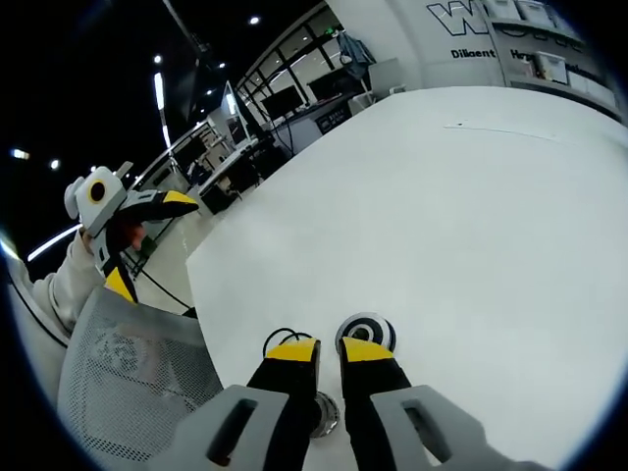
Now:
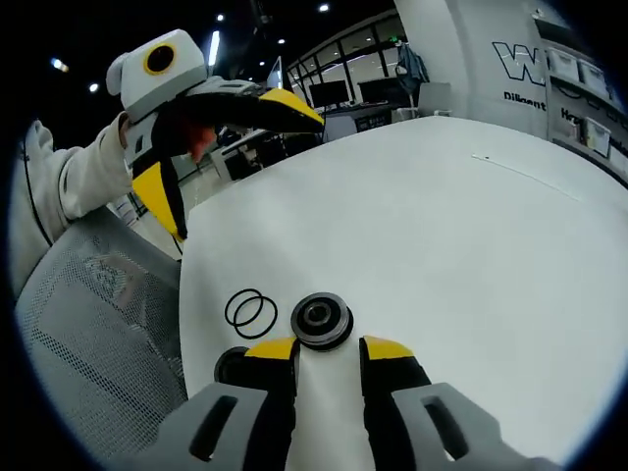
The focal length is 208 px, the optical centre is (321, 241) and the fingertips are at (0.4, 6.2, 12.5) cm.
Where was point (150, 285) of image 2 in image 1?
[173, 350]
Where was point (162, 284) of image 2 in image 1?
[187, 347]
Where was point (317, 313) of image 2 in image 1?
[359, 335]
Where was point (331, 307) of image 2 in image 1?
[371, 327]
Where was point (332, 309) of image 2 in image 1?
[373, 328]
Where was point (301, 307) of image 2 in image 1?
[342, 334]
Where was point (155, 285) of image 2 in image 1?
[179, 349]
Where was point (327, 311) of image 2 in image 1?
[369, 331]
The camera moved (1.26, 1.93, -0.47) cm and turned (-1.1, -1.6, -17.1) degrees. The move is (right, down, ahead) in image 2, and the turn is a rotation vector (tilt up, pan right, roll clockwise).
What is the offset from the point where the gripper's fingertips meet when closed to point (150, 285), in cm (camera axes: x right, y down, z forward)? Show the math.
Match in image 1: (173, 350)
Lens distortion: too large to triangulate
Depth ≈ 21.7 cm
Right of the camera ≈ -24.5 cm
Down from the camera ≈ 6.3 cm
From the fingertips = (right, down, depth) - fingertips = (-24.5, 6.3, 21.7) - (0.4, 6.2, 12.5) = (-24.9, 0.1, 9.2) cm
Between the fingers? no
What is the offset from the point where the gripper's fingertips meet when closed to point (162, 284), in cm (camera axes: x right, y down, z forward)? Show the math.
Match in image 1: (187, 347)
Lens distortion: too large to triangulate
Depth ≈ 23.8 cm
Right of the camera ≈ -23.8 cm
Down from the camera ≈ 6.4 cm
From the fingertips = (right, down, depth) - fingertips = (-23.8, 6.4, 23.8) - (0.4, 6.2, 12.5) = (-24.2, 0.2, 11.3) cm
Between the fingers? no
